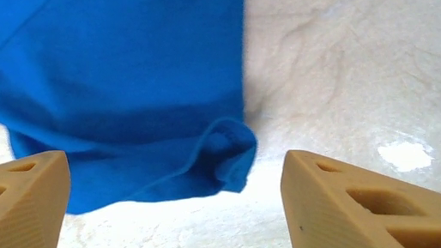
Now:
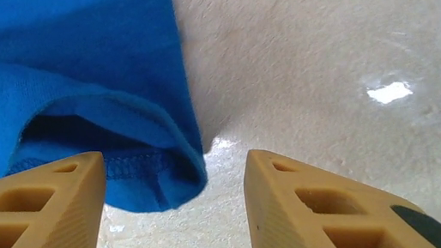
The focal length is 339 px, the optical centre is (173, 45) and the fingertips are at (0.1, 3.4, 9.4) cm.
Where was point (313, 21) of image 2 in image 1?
[357, 115]
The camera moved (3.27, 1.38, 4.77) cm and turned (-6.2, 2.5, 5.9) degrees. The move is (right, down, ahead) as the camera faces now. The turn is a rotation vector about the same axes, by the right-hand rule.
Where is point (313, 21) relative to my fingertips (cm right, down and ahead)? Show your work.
Same point in image 1: (357, 115)
Lens distortion: small
With the camera's turn undone = (357, 115) rotated by (6.2, -2.5, -5.9) degrees = (340, 59)
Shift in y = 59 − 21 = 38 px
Pixels from centre = 59 − 45 = 14 px
Depth = (focal length × move down − pixels from centre × move ahead) ÷ shift = (339 × 1.38 − 14 × 4.77) ÷ 38 = (467.82 − 66.78) ÷ 38 = 401.04 ÷ 38 = 10.6 cm
Right of the camera = (x − centre x) × depth ÷ focal length = (313 − 173) × 10.6 ÷ 339 = 4.4 cm
Down from the camera = (y − centre y) × depth ÷ focal length = (21 − 45) × 10.6 ÷ 339 = -0.8 cm
Offset = (right, down, depth) − fingertips = (4.4, -0.8, 10.6) − (0.1, 3.4, 9.4) = (4.3, -4.2, 1.2) cm
Between the fingers? no
